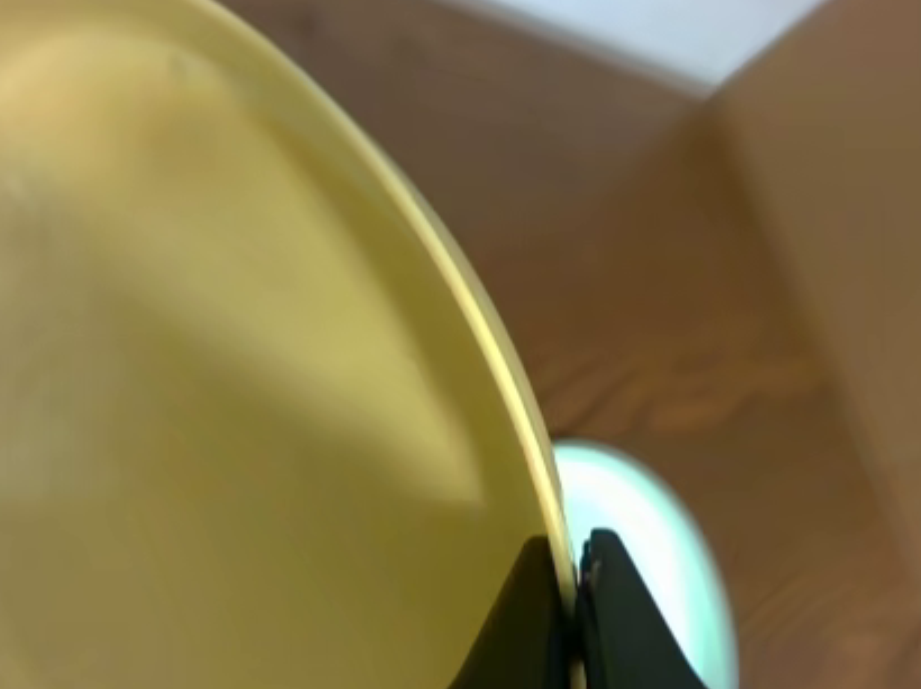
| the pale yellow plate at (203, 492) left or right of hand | left |
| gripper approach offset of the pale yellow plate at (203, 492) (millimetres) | 24 |
